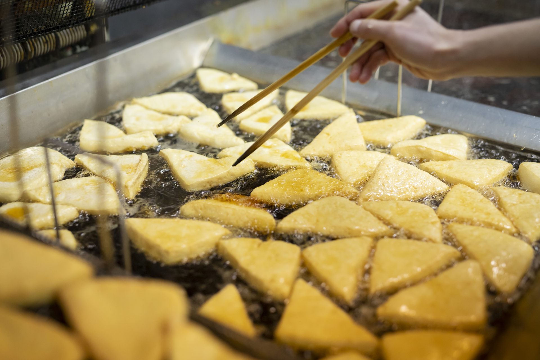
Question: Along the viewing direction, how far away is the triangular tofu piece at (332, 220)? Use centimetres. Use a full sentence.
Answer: Looking through the camera, the triangular tofu piece at (332, 220) is about 68.2 cm away.

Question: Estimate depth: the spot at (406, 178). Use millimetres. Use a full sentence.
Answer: The spot at (406, 178) sits 751 mm from the camera.

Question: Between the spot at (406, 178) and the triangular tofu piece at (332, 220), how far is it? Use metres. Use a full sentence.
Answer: The direct distance between the triangular tofu piece at (332, 220) and the spot at (406, 178) works out to 0.124 m.

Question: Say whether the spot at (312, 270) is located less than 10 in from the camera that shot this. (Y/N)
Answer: N.

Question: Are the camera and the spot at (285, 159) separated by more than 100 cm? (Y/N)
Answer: N.

